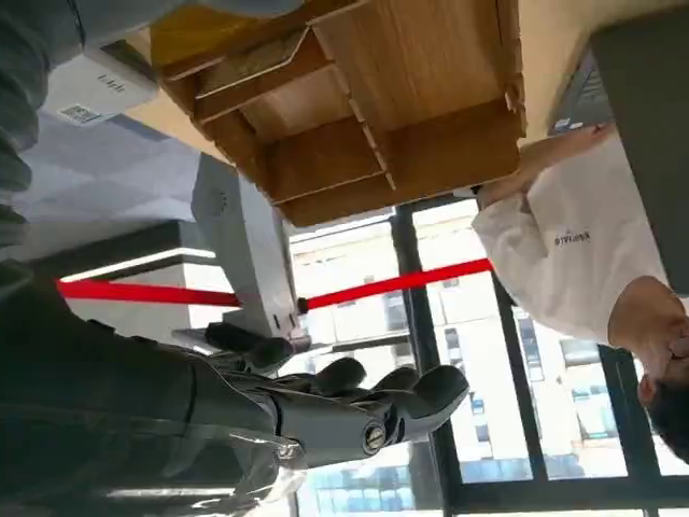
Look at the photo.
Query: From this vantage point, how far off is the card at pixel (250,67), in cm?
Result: Roughly 24.6 cm.
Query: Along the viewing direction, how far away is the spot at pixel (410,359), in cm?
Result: 359.5 cm or so.
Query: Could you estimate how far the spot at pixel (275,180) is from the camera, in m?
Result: I'd estimate 0.379 m.
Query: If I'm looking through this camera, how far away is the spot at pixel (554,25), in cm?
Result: Estimated at 40.3 cm.
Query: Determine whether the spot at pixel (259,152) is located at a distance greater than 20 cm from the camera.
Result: Yes.
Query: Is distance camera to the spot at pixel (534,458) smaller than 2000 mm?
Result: No.
